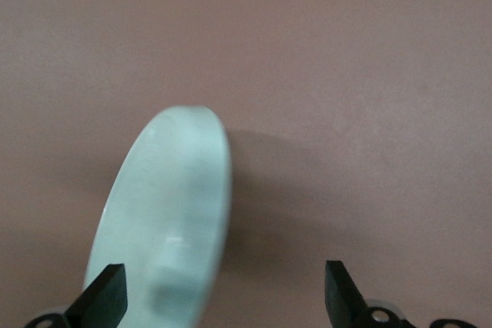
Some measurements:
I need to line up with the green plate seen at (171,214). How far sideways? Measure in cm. Left 3 cm.
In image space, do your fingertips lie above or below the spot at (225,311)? Above.
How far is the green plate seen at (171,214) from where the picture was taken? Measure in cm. 18 cm.
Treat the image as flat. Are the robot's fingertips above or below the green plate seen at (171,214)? Below.
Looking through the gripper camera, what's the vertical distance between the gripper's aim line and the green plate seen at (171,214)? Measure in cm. Up 2 cm.
